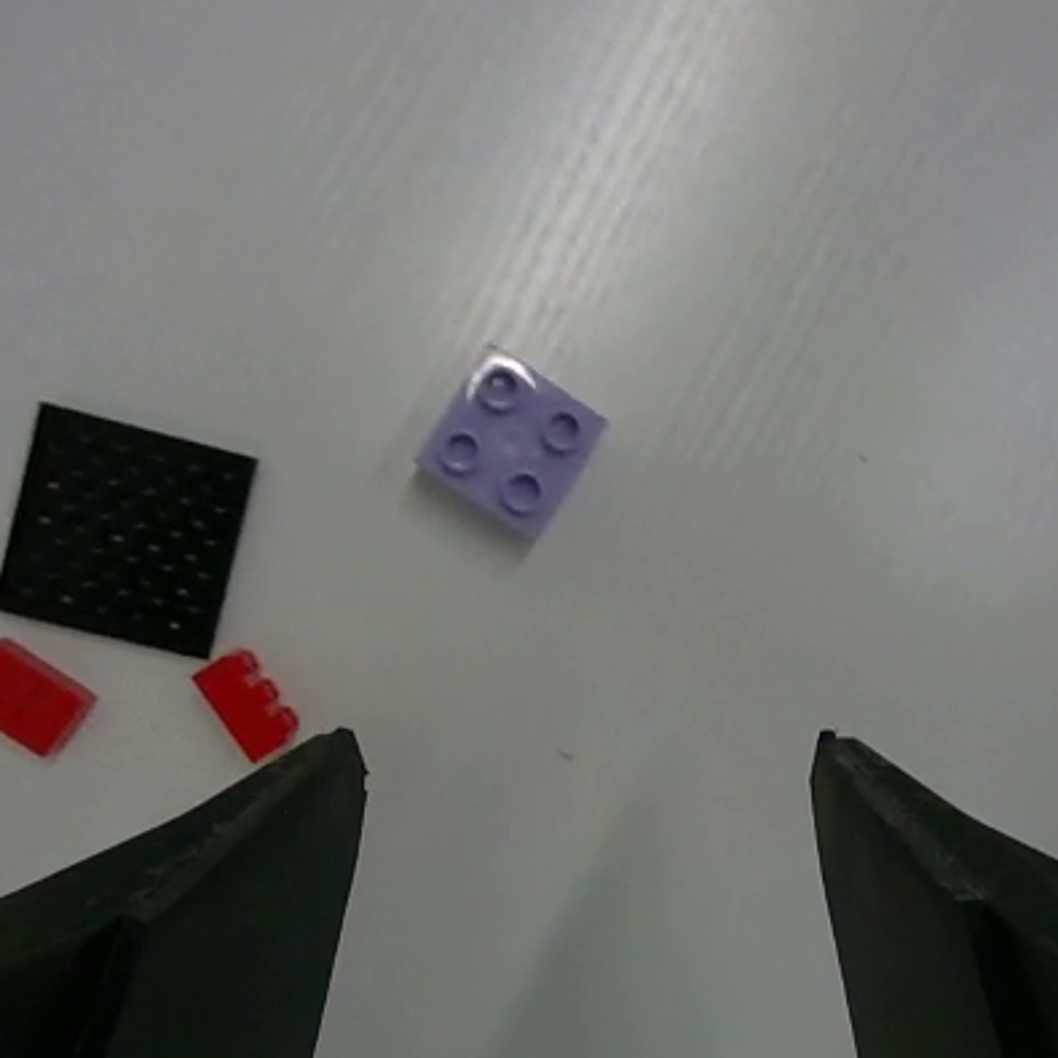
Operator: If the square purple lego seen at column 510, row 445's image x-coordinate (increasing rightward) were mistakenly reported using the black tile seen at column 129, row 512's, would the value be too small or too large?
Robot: Too small.
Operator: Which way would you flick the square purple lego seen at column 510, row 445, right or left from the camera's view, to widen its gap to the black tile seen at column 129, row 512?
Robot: Right.
